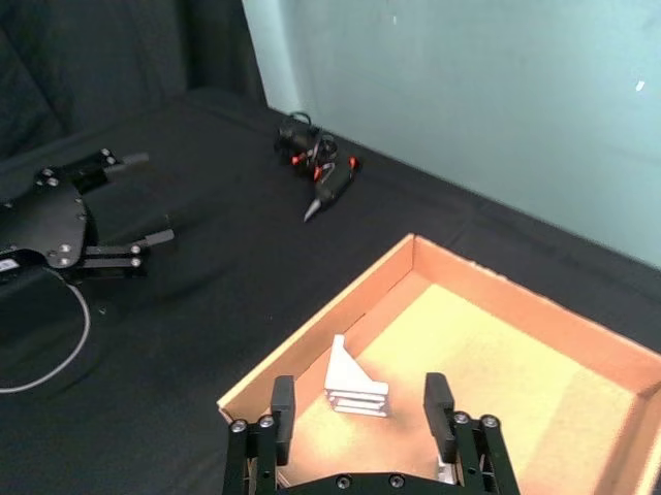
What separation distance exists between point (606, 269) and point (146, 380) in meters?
0.390

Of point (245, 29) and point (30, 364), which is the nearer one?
point (30, 364)

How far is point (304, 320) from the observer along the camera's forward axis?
0.339 metres

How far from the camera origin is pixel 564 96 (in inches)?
22.81

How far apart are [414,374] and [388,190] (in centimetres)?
22.9

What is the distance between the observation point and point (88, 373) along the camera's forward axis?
316mm

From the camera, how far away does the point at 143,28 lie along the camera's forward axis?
702 mm

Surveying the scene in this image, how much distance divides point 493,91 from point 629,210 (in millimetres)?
274

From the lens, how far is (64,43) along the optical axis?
0.664 metres

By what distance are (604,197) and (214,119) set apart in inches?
24.05

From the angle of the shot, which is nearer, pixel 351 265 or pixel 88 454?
pixel 88 454

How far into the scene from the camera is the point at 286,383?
15.5cm

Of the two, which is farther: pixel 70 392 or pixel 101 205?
pixel 101 205

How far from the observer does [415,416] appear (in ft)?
0.886

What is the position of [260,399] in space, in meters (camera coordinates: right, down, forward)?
(-0.046, 0.102, 0.272)

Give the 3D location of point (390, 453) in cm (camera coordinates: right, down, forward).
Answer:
(3.8, 12.9, 25.4)

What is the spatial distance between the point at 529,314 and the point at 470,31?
0.517 m

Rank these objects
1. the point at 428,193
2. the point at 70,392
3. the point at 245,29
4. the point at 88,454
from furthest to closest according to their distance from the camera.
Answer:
1. the point at 245,29
2. the point at 428,193
3. the point at 70,392
4. the point at 88,454

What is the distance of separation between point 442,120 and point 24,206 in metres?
0.677

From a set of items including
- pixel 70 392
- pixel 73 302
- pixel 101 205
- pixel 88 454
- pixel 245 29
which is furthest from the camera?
pixel 245 29

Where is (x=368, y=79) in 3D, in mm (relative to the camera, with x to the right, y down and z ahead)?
(80, -352, 846)

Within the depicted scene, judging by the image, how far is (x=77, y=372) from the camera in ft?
1.039

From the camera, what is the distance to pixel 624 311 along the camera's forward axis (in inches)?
12.51
